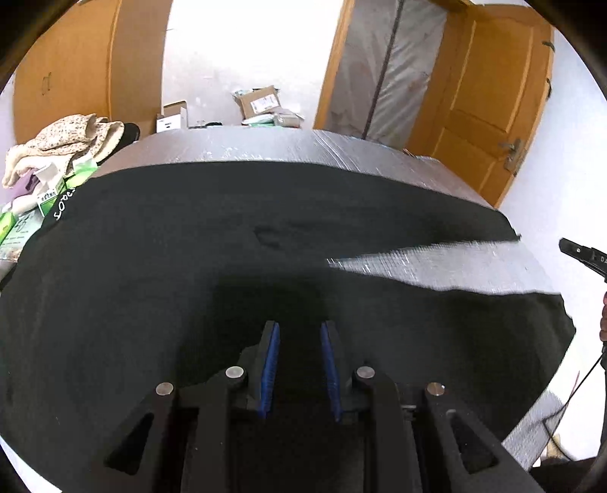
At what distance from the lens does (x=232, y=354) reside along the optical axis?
0.122 m

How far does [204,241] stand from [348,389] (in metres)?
0.150

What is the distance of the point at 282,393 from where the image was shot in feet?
0.372

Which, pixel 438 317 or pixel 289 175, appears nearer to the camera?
pixel 438 317

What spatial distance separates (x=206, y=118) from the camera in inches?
43.39

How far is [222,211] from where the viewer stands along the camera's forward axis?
19.9cm

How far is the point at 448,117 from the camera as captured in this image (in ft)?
3.440

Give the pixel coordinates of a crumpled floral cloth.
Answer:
(65, 140)

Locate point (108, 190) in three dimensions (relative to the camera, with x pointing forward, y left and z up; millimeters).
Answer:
(190, 223, 88)

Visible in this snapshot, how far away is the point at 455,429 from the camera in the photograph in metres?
0.047

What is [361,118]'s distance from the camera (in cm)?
144.3

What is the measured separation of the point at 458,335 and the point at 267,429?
0.557 ft

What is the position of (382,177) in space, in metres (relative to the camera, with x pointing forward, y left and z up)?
(0.351, -0.135, 0.147)

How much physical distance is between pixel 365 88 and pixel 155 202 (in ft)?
5.632

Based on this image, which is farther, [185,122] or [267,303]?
[185,122]

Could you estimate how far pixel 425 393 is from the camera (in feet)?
0.202

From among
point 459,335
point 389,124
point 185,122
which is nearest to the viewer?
point 459,335

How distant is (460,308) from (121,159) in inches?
22.14

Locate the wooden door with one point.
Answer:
(489,102)
